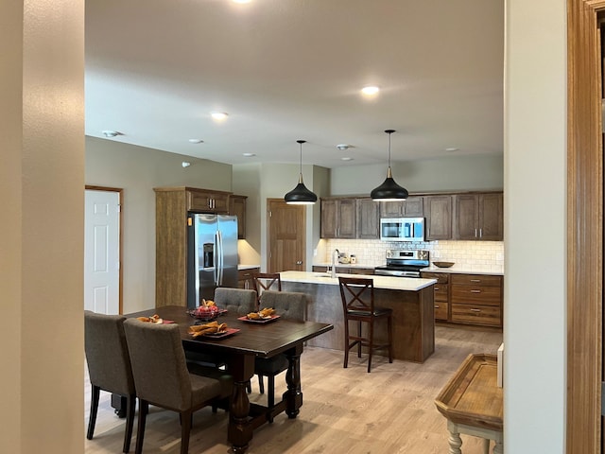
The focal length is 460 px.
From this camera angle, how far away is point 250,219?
8.45 metres

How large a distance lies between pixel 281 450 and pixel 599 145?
273cm

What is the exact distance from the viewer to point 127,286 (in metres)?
6.39

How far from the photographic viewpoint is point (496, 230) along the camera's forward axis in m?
6.97

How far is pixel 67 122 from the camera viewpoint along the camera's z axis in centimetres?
133

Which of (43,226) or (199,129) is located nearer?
(43,226)

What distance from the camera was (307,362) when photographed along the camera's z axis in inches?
202

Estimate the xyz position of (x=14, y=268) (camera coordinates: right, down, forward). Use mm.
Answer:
(-710, 101, 1139)

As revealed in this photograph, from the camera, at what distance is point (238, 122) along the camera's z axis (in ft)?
16.8

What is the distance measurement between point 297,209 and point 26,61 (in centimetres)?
724

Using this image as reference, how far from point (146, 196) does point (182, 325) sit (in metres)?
3.61

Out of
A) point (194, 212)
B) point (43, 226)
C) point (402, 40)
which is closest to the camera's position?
point (43, 226)

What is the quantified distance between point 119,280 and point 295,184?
11.1ft

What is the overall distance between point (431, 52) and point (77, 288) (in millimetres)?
2633

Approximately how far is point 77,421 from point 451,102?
391 cm

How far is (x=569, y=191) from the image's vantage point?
1251 mm

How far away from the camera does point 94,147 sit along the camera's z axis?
19.4ft

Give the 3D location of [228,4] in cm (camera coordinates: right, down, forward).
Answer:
(-39, -116, 241)

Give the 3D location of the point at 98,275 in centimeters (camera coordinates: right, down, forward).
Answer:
(-265, 63, 602)

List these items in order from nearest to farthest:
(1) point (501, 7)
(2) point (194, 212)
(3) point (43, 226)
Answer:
(3) point (43, 226), (1) point (501, 7), (2) point (194, 212)

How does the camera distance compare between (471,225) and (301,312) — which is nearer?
(301,312)

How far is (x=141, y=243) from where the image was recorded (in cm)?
659

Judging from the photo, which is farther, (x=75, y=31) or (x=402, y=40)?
(x=402, y=40)
